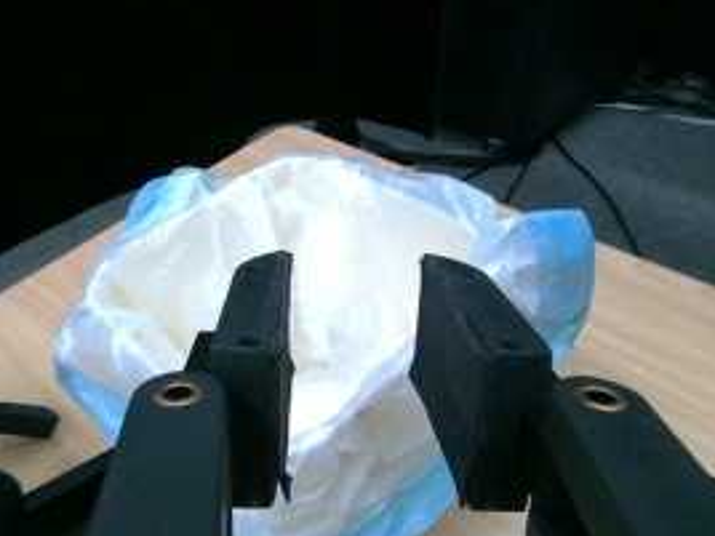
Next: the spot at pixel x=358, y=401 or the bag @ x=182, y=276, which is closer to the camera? the spot at pixel x=358, y=401
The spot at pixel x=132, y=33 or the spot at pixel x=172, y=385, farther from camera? the spot at pixel x=132, y=33
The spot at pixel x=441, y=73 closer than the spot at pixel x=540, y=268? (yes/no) no
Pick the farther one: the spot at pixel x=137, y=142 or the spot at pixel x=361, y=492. the spot at pixel x=137, y=142
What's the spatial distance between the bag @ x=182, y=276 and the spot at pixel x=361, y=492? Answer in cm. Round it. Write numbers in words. sixteen centimetres
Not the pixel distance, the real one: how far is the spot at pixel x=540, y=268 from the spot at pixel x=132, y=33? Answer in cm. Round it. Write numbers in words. one hundred five centimetres
